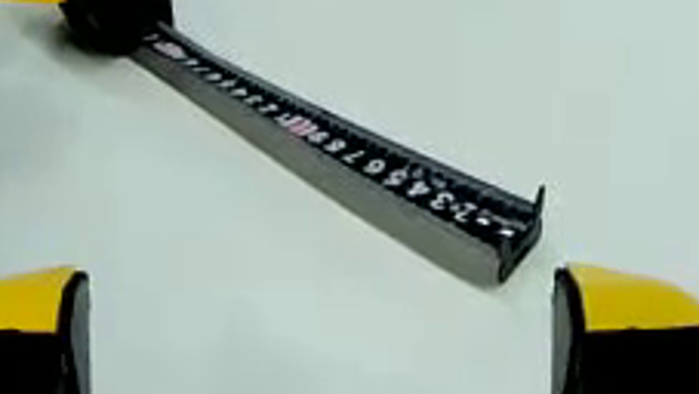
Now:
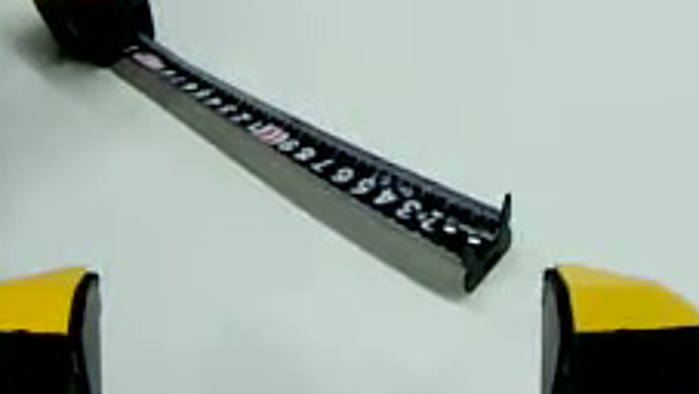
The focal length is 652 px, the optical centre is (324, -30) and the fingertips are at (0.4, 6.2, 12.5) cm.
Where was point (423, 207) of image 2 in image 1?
[456, 199]
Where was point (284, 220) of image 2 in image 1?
[313, 211]
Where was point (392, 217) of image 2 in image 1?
[426, 208]
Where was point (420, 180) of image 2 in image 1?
[452, 172]
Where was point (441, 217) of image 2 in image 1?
[475, 208]
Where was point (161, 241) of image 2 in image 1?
[180, 234]
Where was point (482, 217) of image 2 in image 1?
[515, 209]
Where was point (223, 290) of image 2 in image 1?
[253, 282]
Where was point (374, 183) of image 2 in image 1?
[406, 174]
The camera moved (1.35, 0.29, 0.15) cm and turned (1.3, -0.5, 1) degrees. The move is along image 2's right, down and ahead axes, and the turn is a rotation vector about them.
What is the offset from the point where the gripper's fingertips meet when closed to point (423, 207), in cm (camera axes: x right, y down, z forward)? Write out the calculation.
Match in image 1: (456, 199)
Lens distortion: large, but it has little effect on this depth
Without the rotation = (456, 199) rotated by (-1.3, 0.5, -1) degrees = (467, 214)
Disparity in x = 467 - 423 = 44 px
Pixels from centre = 467 - 324 = 143 px
Depth = (focal length * move right - pixels from centre * move ahead) / disparity = (652 * 1.35 - 143 * 0.15) / 44 = (880.2 - 21.45) / 44 = 858.75 / 44 = 19.5 cm
Right of the camera ≈ 3.1 cm
Down from the camera ≈ 7.5 cm
Offset = (right, down, depth) - fingertips = (3.1, 7.5, 19.5) - (0.4, 6.2, 12.5) = (2.7, 1.3, 7.0) cm
Is that point where the fingertips would close? no
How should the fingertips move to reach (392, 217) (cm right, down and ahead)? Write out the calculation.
Match in image 1: (426, 208)
Lens distortion: large, but it has little effect on this depth
Without the rotation = (426, 208) rotated by (-1.3, 0.5, -1) degrees = (437, 223)
Disparity in x = 437 - 392 = 45 px
Pixels from centre = 437 - 324 = 113 px
Depth = (focal length * move right - pixels from centre * move ahead) / disparity = (652 * 1.35 - 113 * 0.15) / 45 = (880.2 - 16.95) / 45 = 863.25 / 45 = 19.2 cm
Right of the camera ≈ 2.1 cm
Down from the camera ≈ 7.7 cm
Offset = (right, down, depth) - fingertips = (2.1, 7.7, 19.2) - (0.4, 6.2, 12.5) = (1.7, 1.5, 6.7) cm
Is that point where the fingertips would close? no
